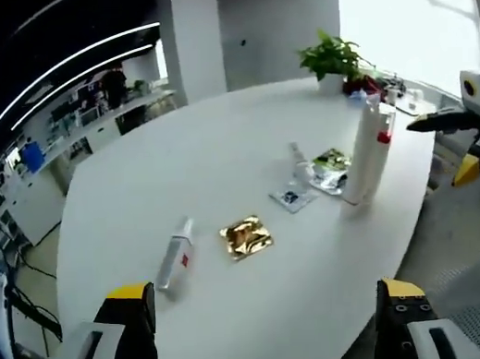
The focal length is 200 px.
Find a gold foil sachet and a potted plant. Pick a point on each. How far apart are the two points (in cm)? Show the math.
Gold foil sachet: at (245, 236), depth ≈ 28.2 cm
Potted plant: at (334, 60), depth ≈ 71.9 cm
Offset in the image plane ≈ 82.7 cm
Depth offset = 71.9 - 28.2 = 43.7 cm
Straight-line distance = sqrt(offset in the image plane^2 + depth offset^2) = sqrt(82.7^2 + 43.7^2) = 93.5 cm
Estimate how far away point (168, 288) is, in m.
0.206
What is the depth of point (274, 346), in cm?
16.6
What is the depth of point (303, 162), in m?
0.357
